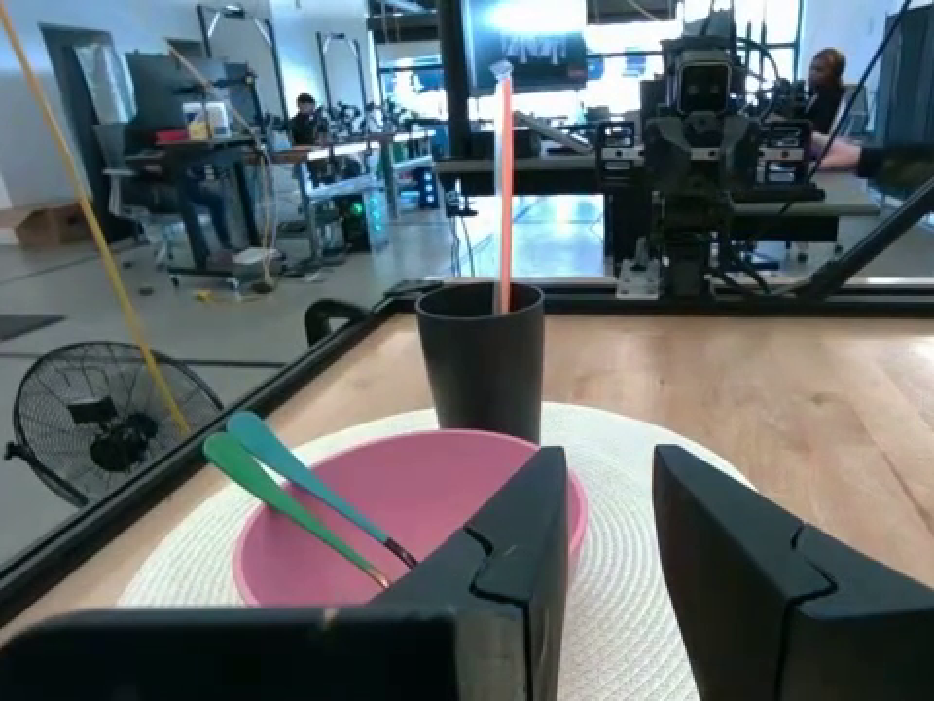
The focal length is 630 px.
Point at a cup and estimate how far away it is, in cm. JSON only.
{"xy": [483, 343], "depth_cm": 35.6}
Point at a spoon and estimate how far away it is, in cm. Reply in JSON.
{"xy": [226, 454], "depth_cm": 29.4}
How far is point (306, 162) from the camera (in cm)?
486.4
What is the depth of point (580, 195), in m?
1.234
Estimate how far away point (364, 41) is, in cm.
529.7
